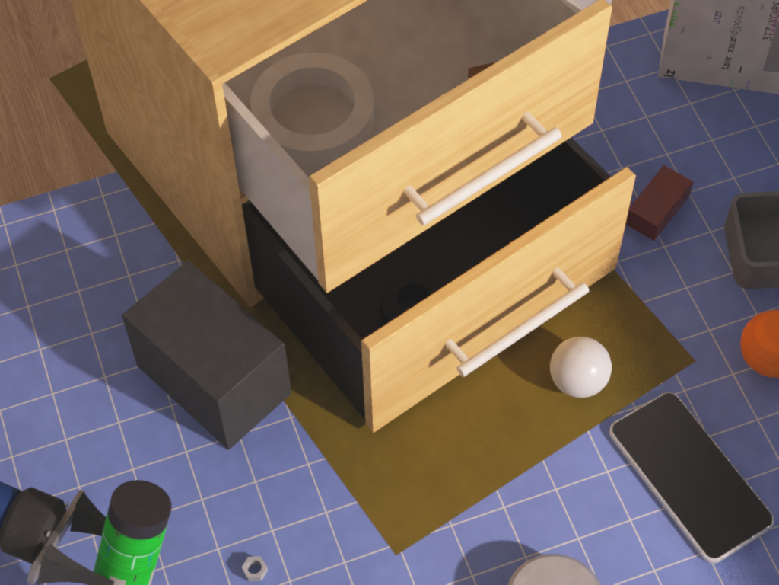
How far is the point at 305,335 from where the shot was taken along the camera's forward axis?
1.473m

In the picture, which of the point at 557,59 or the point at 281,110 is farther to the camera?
the point at 281,110

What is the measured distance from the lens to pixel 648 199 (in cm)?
156.2

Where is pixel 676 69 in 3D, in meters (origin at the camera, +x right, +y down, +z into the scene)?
(0.302, -0.234, 1.658)

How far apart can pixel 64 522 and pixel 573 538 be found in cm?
44.9

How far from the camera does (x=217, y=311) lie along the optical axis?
1417 millimetres

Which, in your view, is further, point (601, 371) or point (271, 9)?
point (601, 371)

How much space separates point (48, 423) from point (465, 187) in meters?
0.472

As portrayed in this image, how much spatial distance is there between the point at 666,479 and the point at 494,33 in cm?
43.8

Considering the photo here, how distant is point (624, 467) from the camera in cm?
144.1

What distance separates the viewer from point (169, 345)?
4.590ft

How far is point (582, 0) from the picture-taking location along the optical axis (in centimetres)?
272.1

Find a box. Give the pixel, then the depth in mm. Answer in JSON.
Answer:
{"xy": [208, 353], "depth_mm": 1394}

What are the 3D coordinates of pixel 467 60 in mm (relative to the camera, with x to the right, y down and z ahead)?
(72, -214, 1456)

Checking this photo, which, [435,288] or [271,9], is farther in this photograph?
[435,288]

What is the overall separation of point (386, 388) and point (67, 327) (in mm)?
337

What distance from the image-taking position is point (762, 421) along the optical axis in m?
1.464

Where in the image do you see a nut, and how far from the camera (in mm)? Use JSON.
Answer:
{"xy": [254, 561], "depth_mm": 1392}

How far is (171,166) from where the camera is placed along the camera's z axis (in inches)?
58.67
